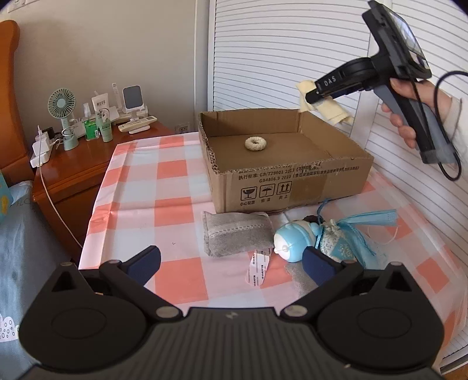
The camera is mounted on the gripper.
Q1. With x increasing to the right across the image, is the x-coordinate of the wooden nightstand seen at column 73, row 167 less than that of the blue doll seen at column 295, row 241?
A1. Yes.

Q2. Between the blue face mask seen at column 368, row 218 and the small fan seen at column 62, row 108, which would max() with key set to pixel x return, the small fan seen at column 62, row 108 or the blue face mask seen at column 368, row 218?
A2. The blue face mask.

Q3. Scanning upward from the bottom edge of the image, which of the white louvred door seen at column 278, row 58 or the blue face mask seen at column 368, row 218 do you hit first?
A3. The blue face mask.

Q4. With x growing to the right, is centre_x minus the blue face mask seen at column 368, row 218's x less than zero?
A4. Yes.

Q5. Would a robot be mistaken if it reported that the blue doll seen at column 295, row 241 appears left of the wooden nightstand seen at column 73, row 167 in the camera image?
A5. Yes.

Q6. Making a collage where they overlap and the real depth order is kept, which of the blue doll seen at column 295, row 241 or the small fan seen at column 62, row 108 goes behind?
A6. The small fan.

